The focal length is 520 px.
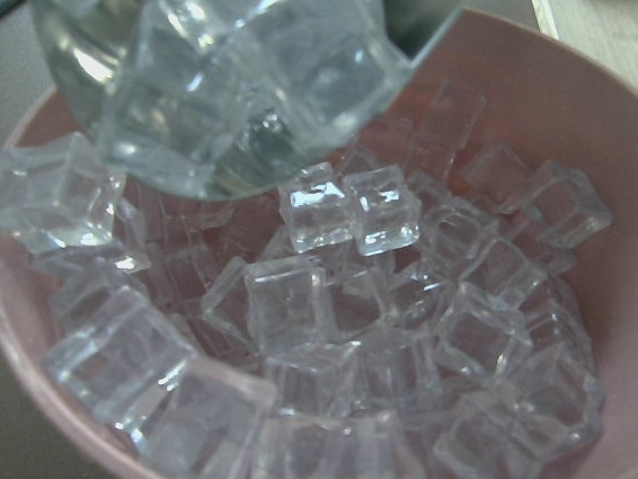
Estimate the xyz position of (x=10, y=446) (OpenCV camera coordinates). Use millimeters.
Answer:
(-112, 75, 190)

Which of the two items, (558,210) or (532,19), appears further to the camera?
(532,19)

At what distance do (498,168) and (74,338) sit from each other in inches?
6.79

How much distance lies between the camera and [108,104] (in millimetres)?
111

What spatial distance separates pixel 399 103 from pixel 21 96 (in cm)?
23.5

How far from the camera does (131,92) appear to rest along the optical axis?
10.9cm

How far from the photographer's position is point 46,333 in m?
0.123

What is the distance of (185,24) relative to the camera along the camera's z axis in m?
0.101

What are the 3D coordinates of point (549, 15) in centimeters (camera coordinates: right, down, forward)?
(16.8, -16.4, 38.0)

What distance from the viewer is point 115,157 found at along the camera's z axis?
117mm

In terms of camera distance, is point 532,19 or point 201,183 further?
point 532,19

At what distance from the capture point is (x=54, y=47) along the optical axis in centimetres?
11.1

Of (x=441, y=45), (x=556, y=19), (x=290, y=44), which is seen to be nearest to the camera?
(x=290, y=44)

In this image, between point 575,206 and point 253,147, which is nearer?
point 253,147

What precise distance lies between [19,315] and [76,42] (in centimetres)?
6.2

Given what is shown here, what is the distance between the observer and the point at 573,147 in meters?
0.201

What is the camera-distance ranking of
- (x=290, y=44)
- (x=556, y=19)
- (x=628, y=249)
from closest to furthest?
(x=290, y=44) → (x=628, y=249) → (x=556, y=19)

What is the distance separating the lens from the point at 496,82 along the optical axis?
0.217 metres

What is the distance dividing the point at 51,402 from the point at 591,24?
409 millimetres

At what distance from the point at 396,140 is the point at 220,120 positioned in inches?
5.44

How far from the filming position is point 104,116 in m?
0.114

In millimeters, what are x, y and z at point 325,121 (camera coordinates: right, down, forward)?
(1, -26, 115)

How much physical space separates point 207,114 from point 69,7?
1.28 inches
